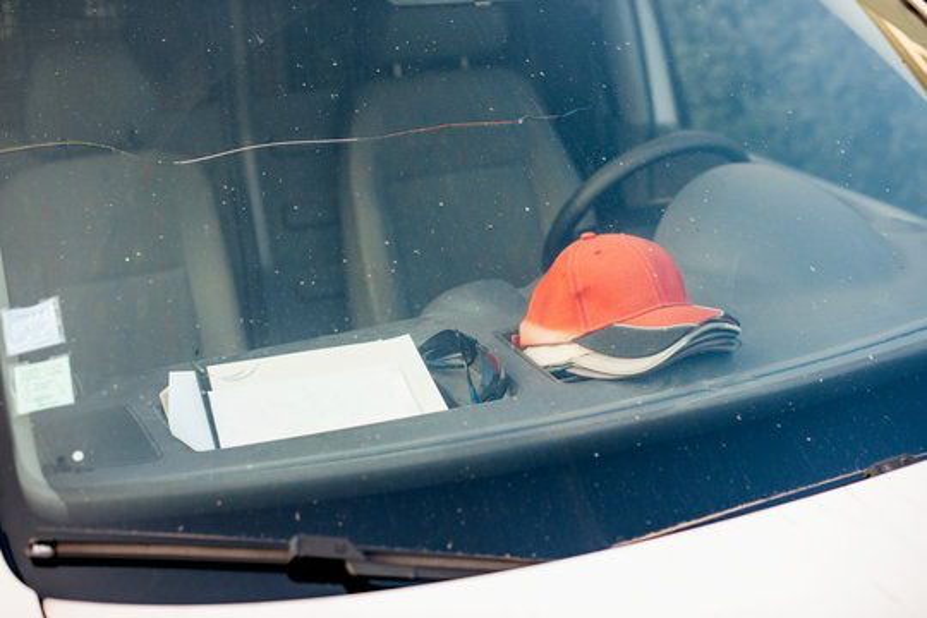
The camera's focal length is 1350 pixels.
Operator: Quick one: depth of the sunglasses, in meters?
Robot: 1.62 meters
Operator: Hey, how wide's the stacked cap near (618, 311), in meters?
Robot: 0.18 meters
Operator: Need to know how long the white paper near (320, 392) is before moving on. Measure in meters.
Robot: 0.25 meters
